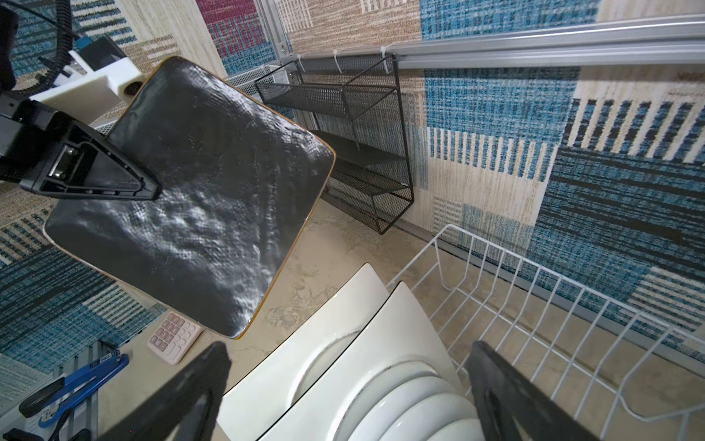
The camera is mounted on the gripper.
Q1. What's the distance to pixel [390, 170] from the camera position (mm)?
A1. 583 mm.

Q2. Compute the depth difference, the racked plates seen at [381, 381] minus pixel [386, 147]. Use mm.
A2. Around -365 mm, I think.

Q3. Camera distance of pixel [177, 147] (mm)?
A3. The depth is 245 mm.

